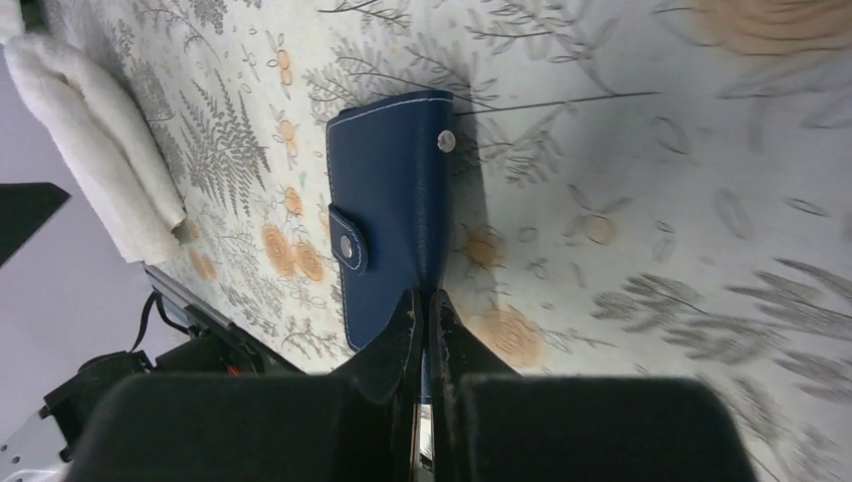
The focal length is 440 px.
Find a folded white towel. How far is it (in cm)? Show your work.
Pixel: (95, 140)
Edge pixels: (65, 163), (140, 115)
Apparent size = √((140 − 65)² + (163 − 115)²) = 89 px
Physical size ≈ 8.4 cm
Depth = focal length × physical size ÷ apparent size = 440 × 8.4 ÷ 89 = 41.5 cm
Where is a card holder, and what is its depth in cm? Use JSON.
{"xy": [387, 200], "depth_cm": 15.6}
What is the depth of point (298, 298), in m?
0.31
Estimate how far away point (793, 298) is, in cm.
10.3
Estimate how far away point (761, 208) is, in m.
0.10
